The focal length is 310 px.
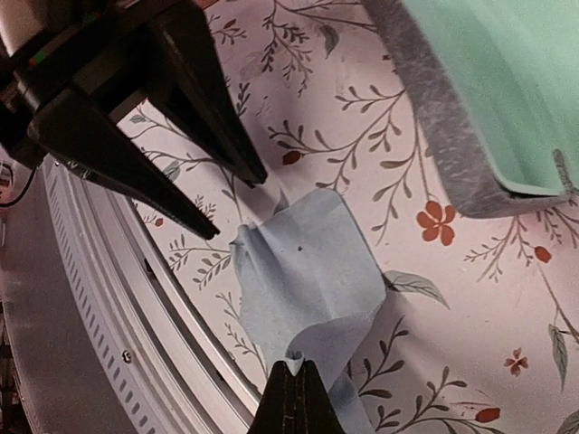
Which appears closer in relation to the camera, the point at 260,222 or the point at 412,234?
the point at 412,234

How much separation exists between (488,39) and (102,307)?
316 millimetres

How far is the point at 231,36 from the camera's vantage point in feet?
0.645

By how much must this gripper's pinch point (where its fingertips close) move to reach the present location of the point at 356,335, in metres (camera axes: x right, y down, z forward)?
(0.026, -0.002, 0.026)

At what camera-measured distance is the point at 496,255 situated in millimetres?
104

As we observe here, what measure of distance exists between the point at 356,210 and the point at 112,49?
118mm

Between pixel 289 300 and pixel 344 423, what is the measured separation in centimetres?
6.4

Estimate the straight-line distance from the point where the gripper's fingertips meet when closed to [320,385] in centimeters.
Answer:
2.1

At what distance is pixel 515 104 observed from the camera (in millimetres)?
100

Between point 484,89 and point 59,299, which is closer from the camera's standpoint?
point 484,89

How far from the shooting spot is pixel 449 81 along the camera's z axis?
0.215 feet

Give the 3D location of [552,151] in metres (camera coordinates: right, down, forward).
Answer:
(0.102, -0.025, 0.088)

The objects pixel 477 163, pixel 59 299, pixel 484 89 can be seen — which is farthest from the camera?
pixel 59 299

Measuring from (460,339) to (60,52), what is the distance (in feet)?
0.590

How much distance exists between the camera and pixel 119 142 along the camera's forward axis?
88 mm

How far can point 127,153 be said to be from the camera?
0.295ft

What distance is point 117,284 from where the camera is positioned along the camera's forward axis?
0.699ft

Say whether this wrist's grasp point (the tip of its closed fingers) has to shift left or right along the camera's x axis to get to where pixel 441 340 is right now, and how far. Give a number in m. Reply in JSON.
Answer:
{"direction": "right", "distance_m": 0.060}

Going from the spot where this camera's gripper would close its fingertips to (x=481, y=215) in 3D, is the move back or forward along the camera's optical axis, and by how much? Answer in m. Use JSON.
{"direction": "back", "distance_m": 0.025}

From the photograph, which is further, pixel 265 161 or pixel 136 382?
pixel 136 382

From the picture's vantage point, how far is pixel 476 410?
0.311ft

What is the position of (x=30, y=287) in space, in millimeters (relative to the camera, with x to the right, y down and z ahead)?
(-378, 106, 328)

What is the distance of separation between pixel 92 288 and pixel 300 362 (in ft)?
0.742

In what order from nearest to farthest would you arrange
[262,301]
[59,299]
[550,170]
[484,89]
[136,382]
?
[550,170]
[484,89]
[262,301]
[136,382]
[59,299]

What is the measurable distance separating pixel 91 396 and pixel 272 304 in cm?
23.6

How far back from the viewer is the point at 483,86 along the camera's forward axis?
0.361ft

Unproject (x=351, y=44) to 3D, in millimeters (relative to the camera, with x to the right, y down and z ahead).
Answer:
(33, -93, 149)
